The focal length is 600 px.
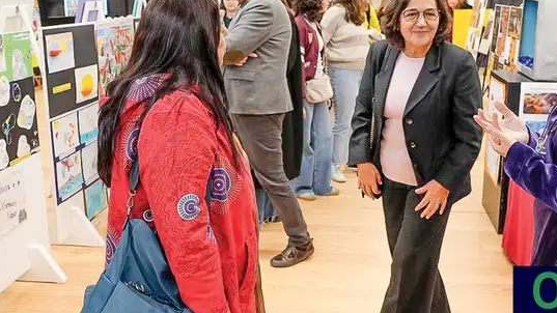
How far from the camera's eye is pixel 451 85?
6.49 feet

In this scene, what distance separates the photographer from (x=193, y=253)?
131 cm

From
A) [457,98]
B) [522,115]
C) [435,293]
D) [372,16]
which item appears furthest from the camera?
[372,16]

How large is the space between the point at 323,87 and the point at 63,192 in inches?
71.2

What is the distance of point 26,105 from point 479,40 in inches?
181

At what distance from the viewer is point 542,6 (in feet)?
9.55

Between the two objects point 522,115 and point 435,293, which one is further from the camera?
point 522,115

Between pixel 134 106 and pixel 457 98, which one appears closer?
pixel 134 106

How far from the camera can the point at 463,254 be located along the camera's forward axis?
3.42 m

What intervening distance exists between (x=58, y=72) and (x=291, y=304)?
1.73 metres

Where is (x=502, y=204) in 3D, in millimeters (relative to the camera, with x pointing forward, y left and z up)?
(3617, -1372, -295)

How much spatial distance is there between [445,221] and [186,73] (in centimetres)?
117

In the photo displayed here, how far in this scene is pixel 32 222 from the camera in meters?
3.22

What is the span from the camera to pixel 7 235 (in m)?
2.99

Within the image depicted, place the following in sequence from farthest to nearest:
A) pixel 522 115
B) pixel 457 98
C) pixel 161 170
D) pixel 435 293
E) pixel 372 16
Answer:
pixel 372 16
pixel 522 115
pixel 435 293
pixel 457 98
pixel 161 170

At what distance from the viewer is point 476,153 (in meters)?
2.00

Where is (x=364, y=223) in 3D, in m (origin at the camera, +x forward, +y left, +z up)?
(3.95, -0.57, -0.44)

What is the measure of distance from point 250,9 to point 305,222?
1429 millimetres

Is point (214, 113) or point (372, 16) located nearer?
point (214, 113)

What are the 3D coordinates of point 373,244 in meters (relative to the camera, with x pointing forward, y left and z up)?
(3.62, -0.58, -0.53)

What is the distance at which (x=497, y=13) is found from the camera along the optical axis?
200 inches

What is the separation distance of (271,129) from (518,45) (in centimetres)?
162

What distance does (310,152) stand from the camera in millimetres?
4278
